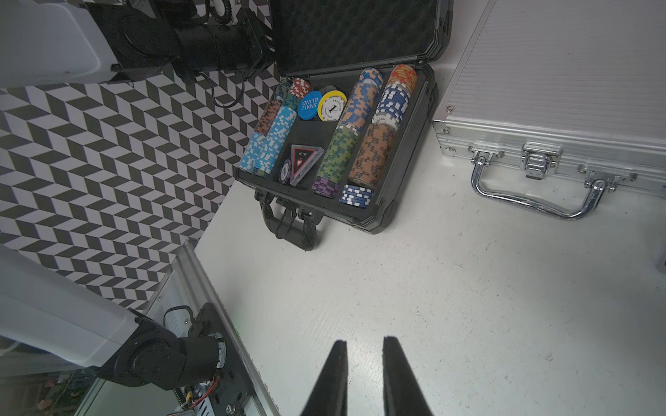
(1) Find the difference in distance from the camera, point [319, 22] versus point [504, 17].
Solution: about 0.116 m
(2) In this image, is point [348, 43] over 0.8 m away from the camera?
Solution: no
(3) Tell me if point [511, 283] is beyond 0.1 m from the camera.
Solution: yes
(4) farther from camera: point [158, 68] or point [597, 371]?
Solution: point [158, 68]
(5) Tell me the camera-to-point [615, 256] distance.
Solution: about 0.191 m
